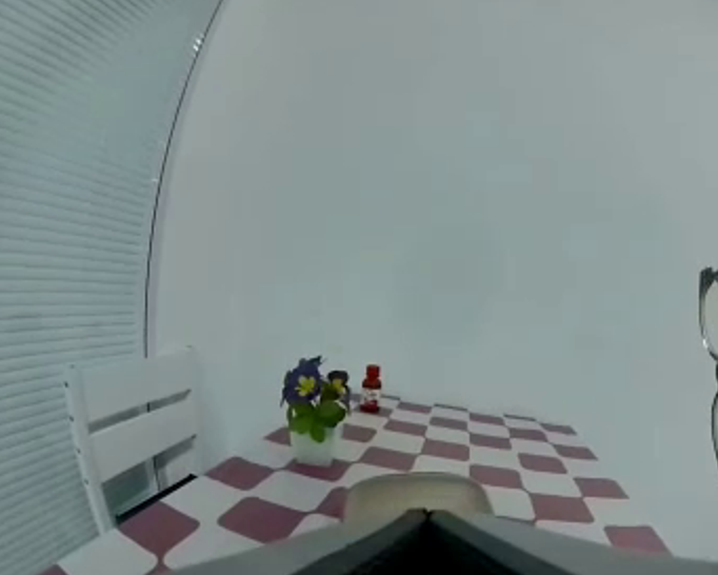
I'm trying to tell which is farther from the camera, the surface at x=546, y=426 or the surface at x=460, y=148. Return JSON.
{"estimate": "surface at x=460, y=148"}

